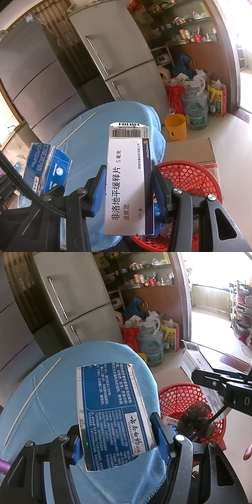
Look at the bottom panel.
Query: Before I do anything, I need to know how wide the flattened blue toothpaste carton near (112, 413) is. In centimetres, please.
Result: approximately 5.3 centimetres
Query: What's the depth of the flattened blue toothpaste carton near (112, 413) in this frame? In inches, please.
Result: approximately 3.6 inches
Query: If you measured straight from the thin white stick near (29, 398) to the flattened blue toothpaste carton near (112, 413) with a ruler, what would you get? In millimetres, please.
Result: approximately 546 millimetres
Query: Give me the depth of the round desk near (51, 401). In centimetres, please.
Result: approximately 38.7 centimetres
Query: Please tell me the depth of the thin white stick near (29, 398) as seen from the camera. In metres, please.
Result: approximately 0.443 metres
